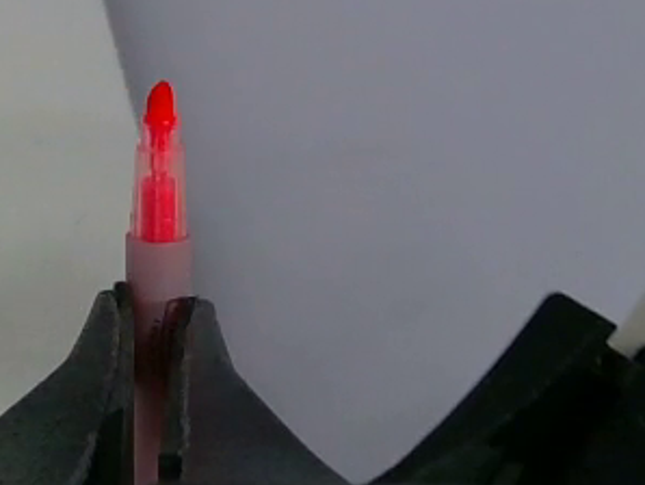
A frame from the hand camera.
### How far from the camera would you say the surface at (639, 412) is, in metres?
Depth: 0.246 m.

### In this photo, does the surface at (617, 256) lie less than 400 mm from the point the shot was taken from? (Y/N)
N.

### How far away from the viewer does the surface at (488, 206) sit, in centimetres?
Approximately 72.7 cm.

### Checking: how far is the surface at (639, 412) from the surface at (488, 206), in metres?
About 0.490 m, straight-line.

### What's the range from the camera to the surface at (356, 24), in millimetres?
About 748 mm from the camera.

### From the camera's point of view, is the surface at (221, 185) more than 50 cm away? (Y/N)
Y.

